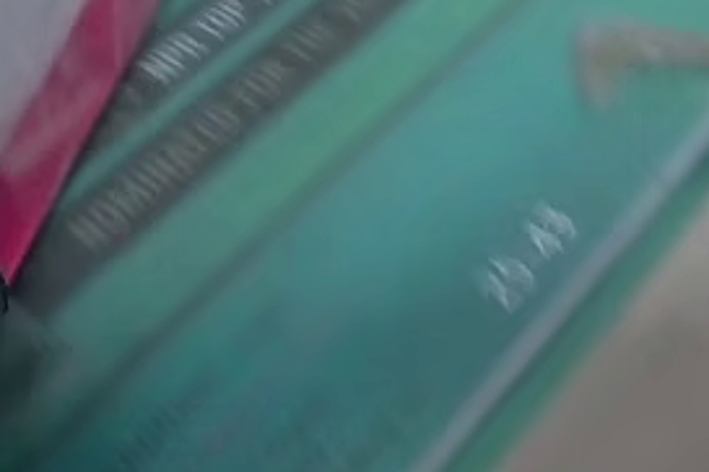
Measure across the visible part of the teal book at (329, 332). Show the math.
Actual size: about 5.5 cm
Edge pixels: (63, 192), (521, 433)
Size in pixels = sqrt((521 - 63)^2 + (433 - 192)^2) = 518 px
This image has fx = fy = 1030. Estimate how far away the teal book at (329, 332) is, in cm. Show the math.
Depth = focal length * actual size / size in pixels = 1030 * 5.5 / 518 = 10.9 cm
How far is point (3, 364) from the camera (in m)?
0.104
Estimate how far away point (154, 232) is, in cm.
11.6
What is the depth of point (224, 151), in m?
0.120
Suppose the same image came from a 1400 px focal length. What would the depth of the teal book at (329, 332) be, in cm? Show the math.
Depth = focal length * actual size / size in pixels = 1400 * 5.5 / 518 = 14.9 cm
